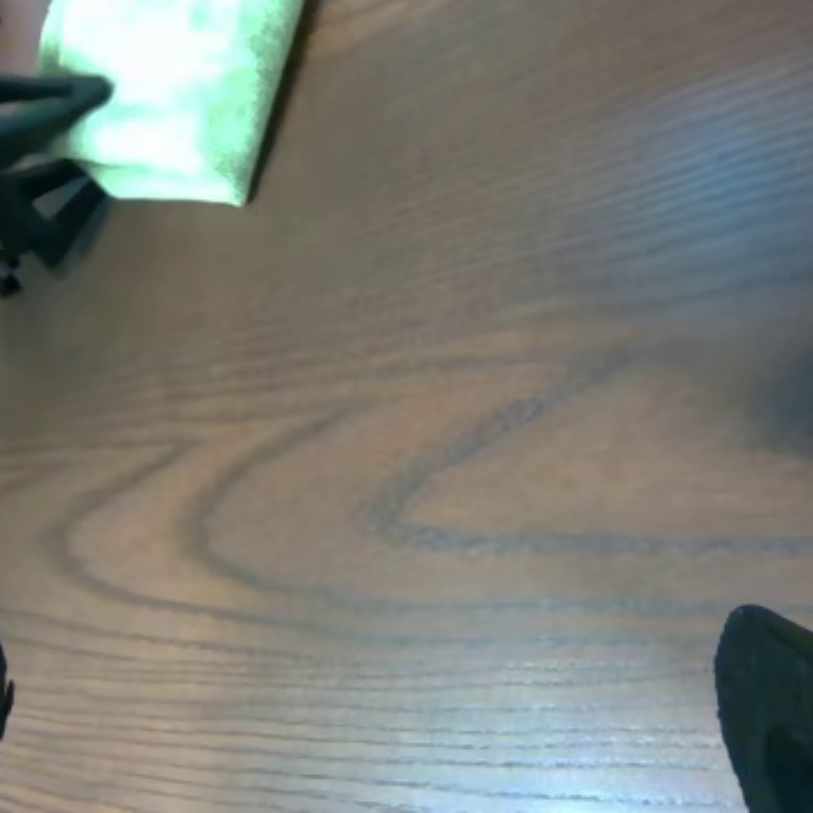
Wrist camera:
Need the left-right offset of the cloth at (189, 51) wrt the fingertips. No need to be exact. Answer in a sentence.
Answer: The lateral offset of the cloth at (189, 51) from the gripper fingertips is 8 cm left.
Along the gripper's axis, how far is the cloth at (189, 51) ahead of the jaws? No need to be exact. Answer in a sentence.
Answer: Along the gripper's pointing direction, the cloth at (189, 51) lies ahead of the fingertips by 32 cm.
